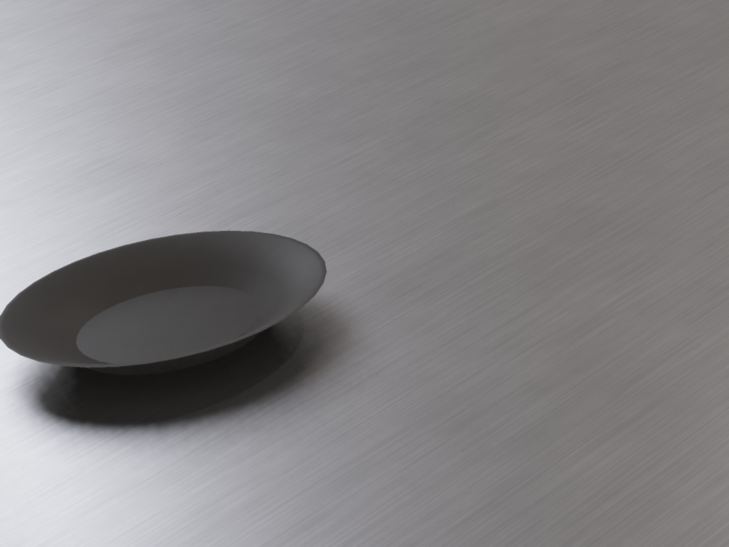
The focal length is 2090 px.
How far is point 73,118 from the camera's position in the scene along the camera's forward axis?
1386 millimetres

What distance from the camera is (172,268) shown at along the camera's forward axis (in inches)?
42.28

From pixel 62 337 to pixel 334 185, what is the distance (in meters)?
0.226

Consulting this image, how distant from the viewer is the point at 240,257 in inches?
41.98

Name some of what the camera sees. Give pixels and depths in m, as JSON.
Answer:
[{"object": "plate", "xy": [162, 301], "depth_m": 1.050}]

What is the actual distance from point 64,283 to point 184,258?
63 millimetres

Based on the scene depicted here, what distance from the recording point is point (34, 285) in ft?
3.456

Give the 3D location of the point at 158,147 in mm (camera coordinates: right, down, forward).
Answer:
(-128, -78, 1299)

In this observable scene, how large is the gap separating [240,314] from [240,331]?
0.021 meters

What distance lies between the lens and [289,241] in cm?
105.7

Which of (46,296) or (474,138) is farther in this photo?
(474,138)

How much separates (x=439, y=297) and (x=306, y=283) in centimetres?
6.5

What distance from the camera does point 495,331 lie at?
965mm

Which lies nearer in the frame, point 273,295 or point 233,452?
point 233,452

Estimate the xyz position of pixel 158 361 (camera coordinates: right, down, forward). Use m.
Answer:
(-0.093, 0.040, 0.942)

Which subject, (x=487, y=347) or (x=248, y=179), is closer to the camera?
(x=487, y=347)

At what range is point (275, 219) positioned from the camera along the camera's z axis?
1.148 metres

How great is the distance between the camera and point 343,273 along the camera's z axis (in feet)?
3.475
